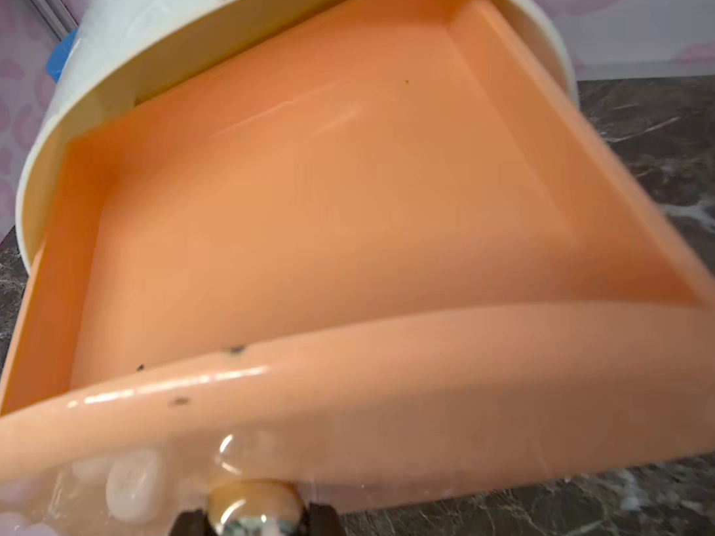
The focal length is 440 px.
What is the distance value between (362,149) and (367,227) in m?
0.033

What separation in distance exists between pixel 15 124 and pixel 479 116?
0.703m

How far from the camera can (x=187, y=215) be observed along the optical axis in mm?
172

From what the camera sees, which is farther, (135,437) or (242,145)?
(242,145)

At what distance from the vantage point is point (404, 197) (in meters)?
0.151

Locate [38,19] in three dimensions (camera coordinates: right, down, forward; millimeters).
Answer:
(-475, -352, 576)

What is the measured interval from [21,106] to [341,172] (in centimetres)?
67.5

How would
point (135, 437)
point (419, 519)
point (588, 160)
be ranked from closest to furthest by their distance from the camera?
point (135, 437) < point (588, 160) < point (419, 519)

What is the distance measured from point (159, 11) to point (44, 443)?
0.395ft

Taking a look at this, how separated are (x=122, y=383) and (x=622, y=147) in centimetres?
40.4

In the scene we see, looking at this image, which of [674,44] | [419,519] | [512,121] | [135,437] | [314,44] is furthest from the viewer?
[674,44]

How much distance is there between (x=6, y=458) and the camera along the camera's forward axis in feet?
0.216

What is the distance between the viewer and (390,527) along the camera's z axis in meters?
0.270

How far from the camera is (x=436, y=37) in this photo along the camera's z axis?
0.588 ft

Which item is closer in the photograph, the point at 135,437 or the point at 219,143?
the point at 135,437

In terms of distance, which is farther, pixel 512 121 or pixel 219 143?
pixel 219 143

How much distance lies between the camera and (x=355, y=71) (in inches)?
7.30

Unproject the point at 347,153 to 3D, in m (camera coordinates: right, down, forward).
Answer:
(-0.006, -0.039, 0.167)

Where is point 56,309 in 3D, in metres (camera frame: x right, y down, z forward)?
(-0.112, 0.014, 0.143)

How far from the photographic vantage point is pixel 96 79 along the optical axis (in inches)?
4.67

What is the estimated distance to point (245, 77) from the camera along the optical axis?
0.177 m

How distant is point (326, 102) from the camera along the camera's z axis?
0.184 metres

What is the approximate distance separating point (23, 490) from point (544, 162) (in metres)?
0.149
